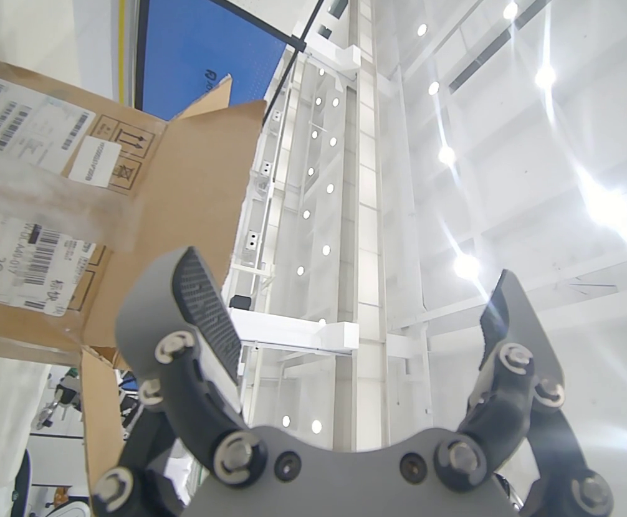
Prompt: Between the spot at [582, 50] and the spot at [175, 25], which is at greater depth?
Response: the spot at [582, 50]

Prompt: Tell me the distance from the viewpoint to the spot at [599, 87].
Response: 2.84 metres

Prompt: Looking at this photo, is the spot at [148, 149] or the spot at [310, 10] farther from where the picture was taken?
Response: the spot at [310, 10]

